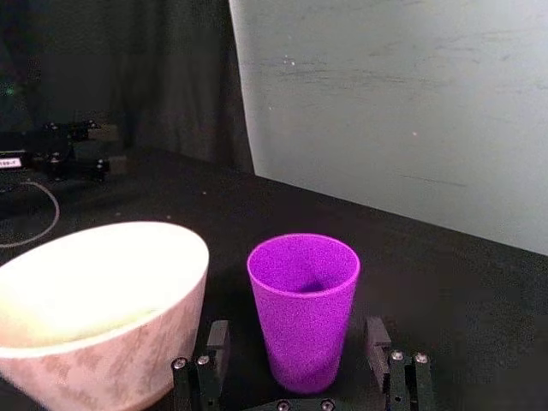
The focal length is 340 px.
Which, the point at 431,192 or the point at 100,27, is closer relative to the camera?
the point at 431,192

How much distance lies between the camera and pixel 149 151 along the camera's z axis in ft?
2.656

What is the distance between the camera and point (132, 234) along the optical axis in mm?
261

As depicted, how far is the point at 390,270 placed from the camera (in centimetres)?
33.3

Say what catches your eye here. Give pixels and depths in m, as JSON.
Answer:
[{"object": "cup", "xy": [304, 300], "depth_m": 0.167}, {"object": "bowl", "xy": [112, 354], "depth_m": 0.157}]

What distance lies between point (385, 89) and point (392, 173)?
7.01 inches

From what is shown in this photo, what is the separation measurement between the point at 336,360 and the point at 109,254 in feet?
0.601

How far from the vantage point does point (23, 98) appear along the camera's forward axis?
2.284 ft

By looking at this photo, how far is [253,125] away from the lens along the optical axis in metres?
1.007

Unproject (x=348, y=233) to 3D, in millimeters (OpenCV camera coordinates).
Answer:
(88, 32, 394)

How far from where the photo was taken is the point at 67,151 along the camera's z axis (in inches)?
14.03

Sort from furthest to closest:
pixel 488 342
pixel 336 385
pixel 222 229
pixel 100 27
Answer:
pixel 100 27, pixel 222 229, pixel 488 342, pixel 336 385

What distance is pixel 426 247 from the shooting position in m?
0.358

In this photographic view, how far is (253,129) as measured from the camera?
1012 millimetres

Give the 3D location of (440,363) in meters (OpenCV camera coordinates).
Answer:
(0.118, 0.111, 0.235)

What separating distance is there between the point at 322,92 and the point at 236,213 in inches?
18.48

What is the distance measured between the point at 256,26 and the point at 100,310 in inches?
32.69

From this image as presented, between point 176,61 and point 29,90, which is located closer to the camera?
point 29,90
